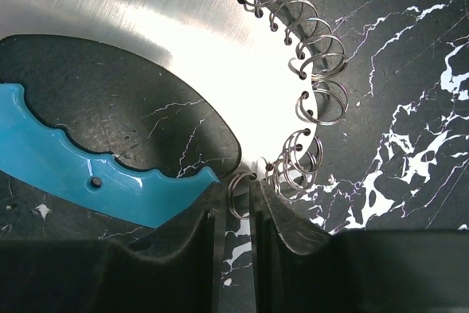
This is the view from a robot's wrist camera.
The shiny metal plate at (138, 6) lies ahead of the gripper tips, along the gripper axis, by 0.053 m.
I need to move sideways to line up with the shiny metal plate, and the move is 0.038 m left.
